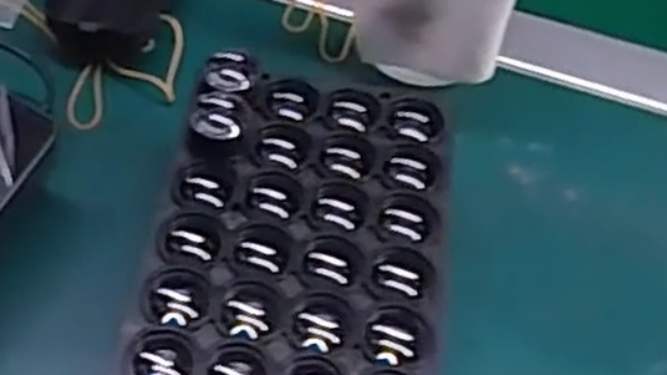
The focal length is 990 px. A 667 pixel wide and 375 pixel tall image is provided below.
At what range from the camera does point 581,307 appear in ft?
1.35

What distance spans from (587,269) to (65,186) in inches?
8.68

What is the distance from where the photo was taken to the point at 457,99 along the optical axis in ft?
1.52

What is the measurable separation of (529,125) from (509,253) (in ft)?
0.23

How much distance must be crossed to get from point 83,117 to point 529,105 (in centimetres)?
20.6

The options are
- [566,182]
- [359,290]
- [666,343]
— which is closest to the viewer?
[359,290]

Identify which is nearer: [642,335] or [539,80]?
[642,335]

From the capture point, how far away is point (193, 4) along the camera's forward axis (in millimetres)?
476

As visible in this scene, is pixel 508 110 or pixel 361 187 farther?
pixel 508 110

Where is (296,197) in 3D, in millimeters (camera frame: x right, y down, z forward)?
(-13, 3, 347)

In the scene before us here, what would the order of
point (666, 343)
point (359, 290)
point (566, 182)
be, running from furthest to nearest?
point (566, 182) > point (666, 343) > point (359, 290)

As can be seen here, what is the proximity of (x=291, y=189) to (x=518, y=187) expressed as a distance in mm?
131

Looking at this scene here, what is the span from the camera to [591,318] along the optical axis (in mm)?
409

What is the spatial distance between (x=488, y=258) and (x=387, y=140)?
87 mm

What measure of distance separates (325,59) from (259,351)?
0.637ft

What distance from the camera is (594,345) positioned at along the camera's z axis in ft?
1.32

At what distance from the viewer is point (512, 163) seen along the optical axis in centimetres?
44.6

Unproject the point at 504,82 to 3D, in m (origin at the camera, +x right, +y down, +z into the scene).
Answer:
(0.080, -0.049, 0.476)

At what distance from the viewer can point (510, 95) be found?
47.3 cm

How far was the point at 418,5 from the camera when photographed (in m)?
0.42

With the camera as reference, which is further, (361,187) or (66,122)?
(66,122)

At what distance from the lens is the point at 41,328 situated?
374mm

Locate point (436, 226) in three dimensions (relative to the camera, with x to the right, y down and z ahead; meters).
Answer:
(0.035, 0.013, 0.351)
